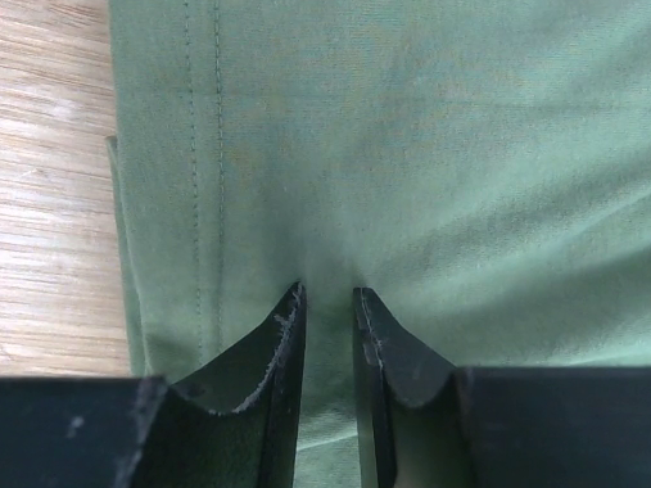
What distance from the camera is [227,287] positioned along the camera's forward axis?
0.142 meters

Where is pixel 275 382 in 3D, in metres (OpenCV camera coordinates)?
(-0.008, 0.022, 0.082)

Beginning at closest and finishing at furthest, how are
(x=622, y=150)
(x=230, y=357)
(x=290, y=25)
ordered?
(x=230, y=357)
(x=290, y=25)
(x=622, y=150)

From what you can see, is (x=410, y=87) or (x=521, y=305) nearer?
(x=410, y=87)

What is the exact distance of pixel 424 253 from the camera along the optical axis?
145mm

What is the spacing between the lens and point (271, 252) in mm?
141

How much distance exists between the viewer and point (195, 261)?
138 millimetres

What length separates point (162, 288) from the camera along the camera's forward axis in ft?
0.457

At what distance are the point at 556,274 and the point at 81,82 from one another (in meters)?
0.144

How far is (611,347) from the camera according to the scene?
0.155 meters

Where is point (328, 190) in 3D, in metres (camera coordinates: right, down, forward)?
(0.001, -0.015, 0.137)

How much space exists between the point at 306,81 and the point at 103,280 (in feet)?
0.260

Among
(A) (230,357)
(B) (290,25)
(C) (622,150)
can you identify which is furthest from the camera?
(C) (622,150)

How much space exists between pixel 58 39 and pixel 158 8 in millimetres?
26

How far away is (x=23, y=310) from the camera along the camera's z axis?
0.469 feet

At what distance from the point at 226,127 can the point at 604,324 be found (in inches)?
4.99

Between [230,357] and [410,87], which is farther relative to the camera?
[410,87]

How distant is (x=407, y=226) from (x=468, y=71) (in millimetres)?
45

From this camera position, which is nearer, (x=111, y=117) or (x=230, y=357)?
(x=230, y=357)

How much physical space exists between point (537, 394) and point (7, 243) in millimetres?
143

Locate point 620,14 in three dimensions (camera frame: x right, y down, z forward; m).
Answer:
(0.081, -0.063, 0.133)

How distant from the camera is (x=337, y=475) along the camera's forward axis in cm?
16.3

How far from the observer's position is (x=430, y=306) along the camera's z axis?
0.151 m
